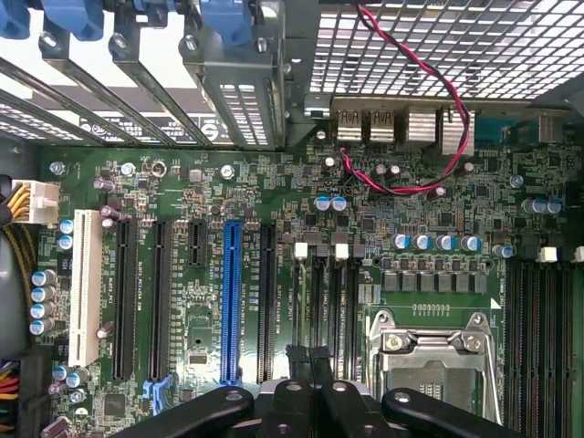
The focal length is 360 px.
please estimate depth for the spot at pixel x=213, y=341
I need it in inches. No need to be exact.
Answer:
8 inches.
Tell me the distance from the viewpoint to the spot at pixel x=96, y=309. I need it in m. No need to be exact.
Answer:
0.20 meters.
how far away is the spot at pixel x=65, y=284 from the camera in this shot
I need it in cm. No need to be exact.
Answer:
21 centimeters.
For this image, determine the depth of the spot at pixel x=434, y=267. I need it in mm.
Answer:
210 millimeters.
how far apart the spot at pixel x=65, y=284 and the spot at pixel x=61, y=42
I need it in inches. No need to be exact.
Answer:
6 inches.
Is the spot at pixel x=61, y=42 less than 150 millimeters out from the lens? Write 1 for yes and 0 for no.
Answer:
1
